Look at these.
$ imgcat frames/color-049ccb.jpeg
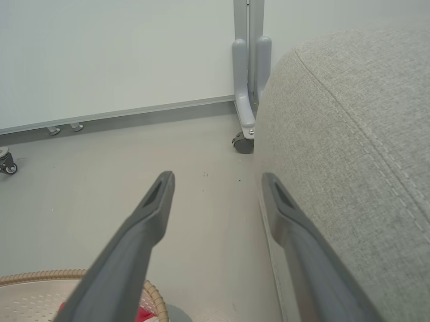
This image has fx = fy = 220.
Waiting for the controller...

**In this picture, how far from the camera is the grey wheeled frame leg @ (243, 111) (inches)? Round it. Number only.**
24

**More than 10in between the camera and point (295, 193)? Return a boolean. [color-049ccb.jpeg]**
False

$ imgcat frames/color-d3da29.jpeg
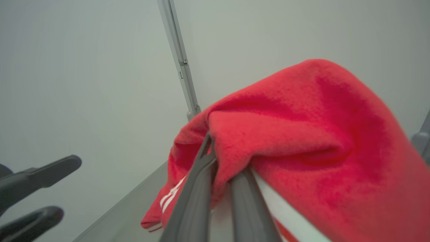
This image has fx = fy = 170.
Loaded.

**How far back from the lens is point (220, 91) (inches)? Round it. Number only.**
34

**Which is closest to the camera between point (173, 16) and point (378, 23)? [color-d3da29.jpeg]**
point (378, 23)

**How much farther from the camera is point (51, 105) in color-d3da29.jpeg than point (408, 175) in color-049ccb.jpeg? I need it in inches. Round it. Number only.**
13

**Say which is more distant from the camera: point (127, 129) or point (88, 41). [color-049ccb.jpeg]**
point (127, 129)

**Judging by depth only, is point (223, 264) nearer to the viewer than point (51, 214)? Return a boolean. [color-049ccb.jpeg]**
True

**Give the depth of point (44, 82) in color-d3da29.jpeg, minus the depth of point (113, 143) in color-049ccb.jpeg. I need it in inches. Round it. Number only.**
-10

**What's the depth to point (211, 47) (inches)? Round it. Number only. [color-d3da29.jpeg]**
30

